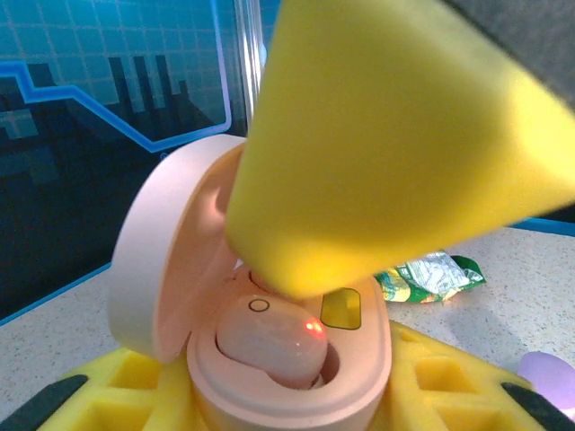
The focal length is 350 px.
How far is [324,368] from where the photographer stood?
64 mm

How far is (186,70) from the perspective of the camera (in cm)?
65.0

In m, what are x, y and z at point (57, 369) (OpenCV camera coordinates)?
(-0.235, 0.158, 0.353)

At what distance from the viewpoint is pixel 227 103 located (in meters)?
0.754

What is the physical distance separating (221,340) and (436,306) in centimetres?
39.1

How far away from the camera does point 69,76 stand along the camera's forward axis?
484 millimetres

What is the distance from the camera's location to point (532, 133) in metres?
0.028

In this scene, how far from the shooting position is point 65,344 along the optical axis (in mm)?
385

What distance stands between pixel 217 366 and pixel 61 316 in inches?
18.64

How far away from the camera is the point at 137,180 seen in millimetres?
600

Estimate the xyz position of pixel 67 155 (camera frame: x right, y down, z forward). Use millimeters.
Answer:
(-316, -85, 498)

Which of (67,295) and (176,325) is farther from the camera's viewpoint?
(67,295)

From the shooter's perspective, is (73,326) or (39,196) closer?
(73,326)

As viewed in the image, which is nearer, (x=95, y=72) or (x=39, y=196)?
(x=39, y=196)

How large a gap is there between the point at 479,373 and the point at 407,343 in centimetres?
1.3

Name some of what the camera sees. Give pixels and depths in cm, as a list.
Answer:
- pink earbud (274, 339): 5.9 cm
- open pink charging case (235, 381): 5.6 cm
- crumpled green wrapper (429, 274): 41.6 cm

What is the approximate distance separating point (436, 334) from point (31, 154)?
1.782 feet

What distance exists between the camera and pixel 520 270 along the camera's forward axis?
448mm
